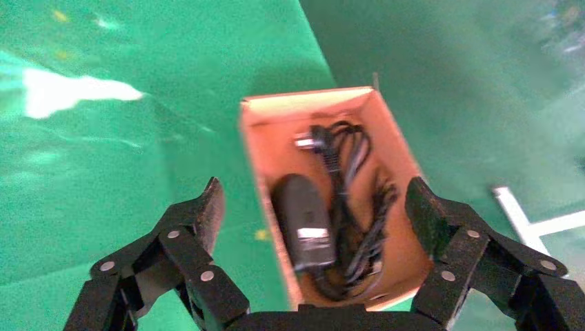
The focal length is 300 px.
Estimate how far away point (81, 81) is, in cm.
33.7
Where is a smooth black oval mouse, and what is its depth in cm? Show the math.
Pixel: (304, 221)
Opposite edges: (287, 174), (320, 268)
Size in the image = √((320 − 287)² + (268 − 174)²) = 100 px
Actual size ≈ 10.8 cm
Depth = focal length × actual size ÷ size in the image = 300 × 10.8 ÷ 100 = 32.4 cm
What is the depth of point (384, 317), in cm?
6.9
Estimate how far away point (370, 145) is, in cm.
39.4
